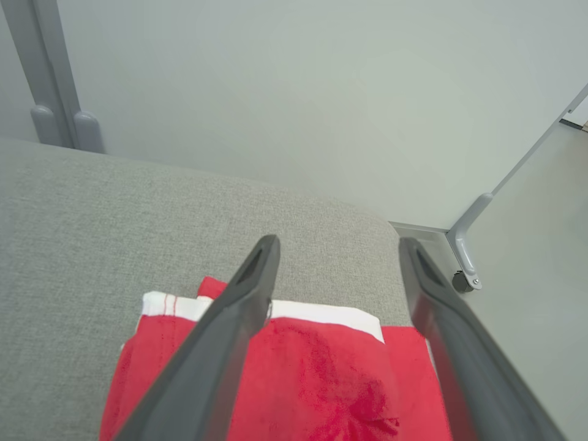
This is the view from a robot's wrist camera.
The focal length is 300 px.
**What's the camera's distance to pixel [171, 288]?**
About 25 centimeters

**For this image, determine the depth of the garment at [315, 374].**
About 17 centimeters

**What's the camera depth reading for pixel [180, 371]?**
About 6 centimeters

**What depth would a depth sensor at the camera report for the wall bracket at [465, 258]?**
About 82 centimeters

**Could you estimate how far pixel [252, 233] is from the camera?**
About 32 centimeters

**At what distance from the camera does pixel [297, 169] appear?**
About 70 centimeters

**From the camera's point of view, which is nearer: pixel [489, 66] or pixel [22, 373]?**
Pixel [22, 373]

